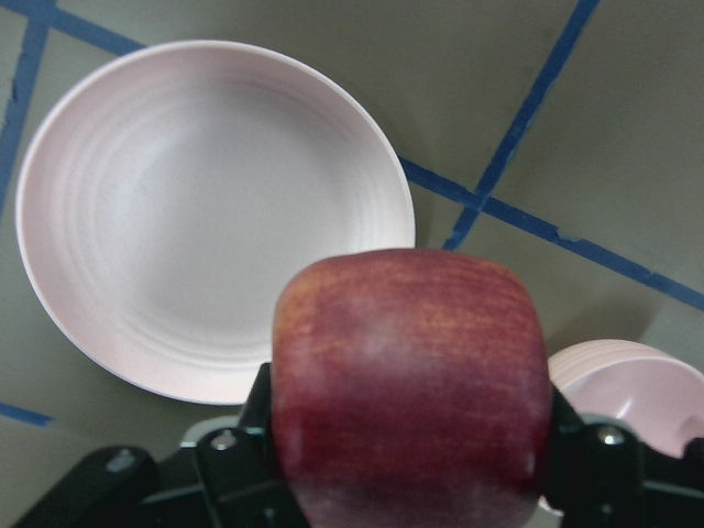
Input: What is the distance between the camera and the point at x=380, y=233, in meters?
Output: 0.283 metres
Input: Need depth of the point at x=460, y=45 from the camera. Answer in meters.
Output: 0.266 metres
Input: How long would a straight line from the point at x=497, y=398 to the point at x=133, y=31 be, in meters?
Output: 0.241 metres
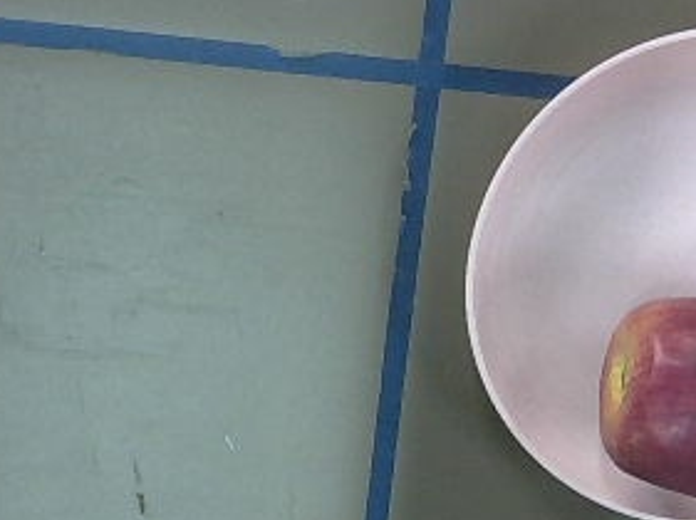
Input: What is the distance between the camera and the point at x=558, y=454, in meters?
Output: 0.465 metres
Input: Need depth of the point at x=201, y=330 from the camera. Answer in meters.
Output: 0.483 metres
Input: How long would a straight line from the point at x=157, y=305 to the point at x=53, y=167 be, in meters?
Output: 0.071 metres
